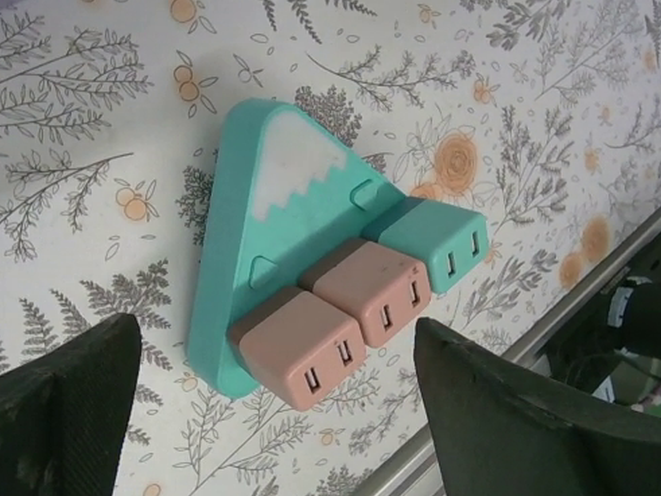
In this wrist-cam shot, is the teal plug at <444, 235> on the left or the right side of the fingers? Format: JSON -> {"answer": "right"}
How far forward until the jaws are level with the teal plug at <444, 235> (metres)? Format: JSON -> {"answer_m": 0.079}
